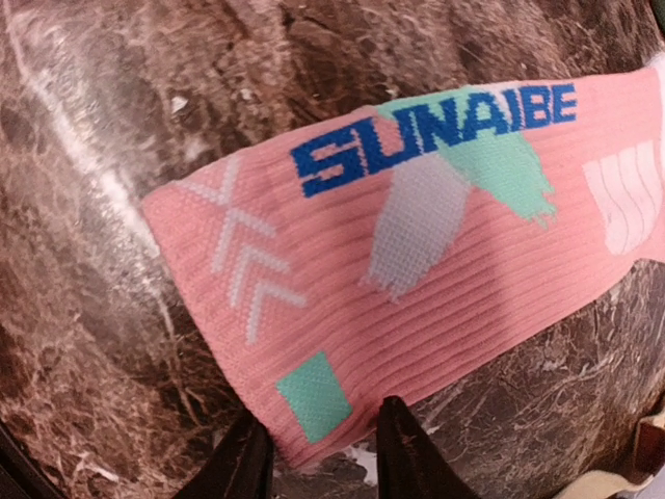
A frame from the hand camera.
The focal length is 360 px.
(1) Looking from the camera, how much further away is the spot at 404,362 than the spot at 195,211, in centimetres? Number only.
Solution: 2.3
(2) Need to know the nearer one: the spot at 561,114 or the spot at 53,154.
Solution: spot at 53,154
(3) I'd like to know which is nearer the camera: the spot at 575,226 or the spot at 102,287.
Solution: spot at 102,287
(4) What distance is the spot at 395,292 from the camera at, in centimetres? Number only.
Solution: 9.0
